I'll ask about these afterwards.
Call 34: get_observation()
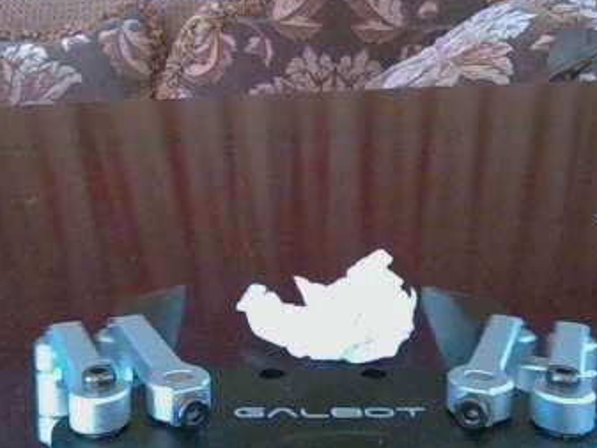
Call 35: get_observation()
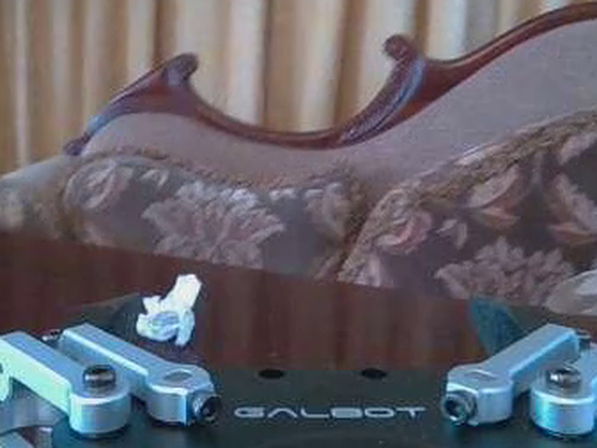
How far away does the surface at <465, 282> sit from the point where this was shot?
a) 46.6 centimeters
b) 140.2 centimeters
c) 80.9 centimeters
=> b
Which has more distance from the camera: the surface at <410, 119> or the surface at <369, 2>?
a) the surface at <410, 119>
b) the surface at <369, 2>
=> b
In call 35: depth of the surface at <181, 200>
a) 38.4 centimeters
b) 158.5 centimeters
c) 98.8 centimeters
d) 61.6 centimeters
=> b
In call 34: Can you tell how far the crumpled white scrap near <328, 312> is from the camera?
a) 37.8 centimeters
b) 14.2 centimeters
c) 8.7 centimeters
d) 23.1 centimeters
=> d
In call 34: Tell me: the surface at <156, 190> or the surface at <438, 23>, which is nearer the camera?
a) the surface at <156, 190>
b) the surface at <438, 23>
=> a
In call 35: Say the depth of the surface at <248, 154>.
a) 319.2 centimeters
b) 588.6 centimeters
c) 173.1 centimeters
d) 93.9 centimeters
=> c
